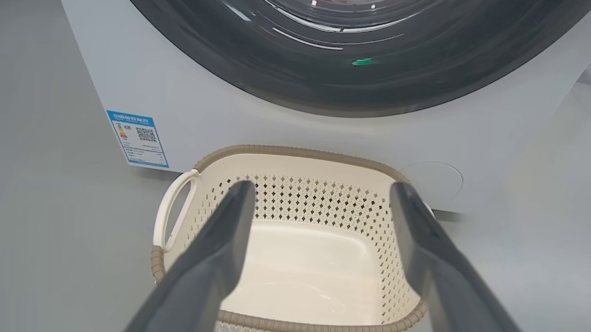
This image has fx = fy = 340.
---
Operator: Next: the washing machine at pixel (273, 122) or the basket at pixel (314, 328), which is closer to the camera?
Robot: basket
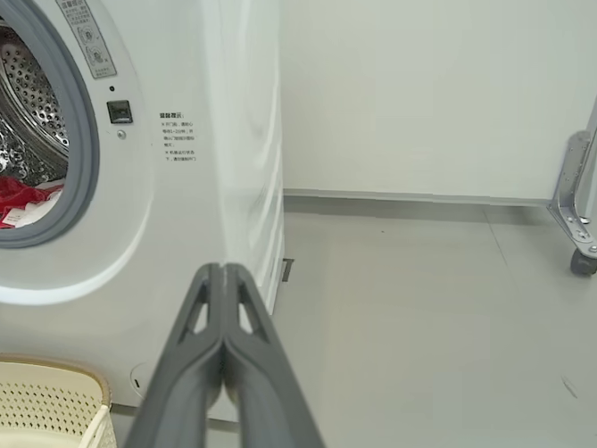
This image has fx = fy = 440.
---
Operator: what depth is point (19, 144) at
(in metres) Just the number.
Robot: 0.650
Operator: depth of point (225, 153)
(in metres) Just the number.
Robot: 0.411
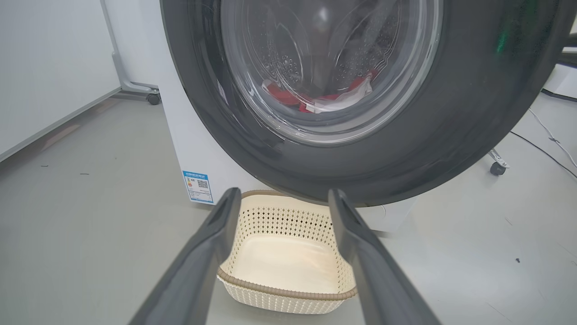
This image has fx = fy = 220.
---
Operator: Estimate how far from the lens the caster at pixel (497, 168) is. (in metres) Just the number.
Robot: 0.898
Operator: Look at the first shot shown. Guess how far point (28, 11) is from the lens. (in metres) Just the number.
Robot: 0.925
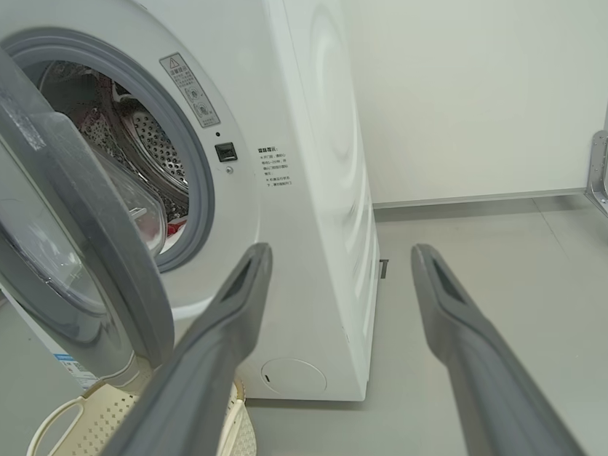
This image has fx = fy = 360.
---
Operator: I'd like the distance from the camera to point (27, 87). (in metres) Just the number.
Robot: 0.237
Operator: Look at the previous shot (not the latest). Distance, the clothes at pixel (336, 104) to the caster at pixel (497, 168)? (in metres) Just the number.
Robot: 0.937
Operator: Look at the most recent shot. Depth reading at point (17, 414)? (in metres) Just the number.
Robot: 0.774
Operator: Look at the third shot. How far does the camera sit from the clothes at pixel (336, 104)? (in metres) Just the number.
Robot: 0.408
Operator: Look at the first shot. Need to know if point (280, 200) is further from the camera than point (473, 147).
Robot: yes
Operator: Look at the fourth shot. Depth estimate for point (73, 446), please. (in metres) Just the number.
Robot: 0.529
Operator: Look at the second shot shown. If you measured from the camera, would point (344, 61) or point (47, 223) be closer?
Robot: point (47, 223)
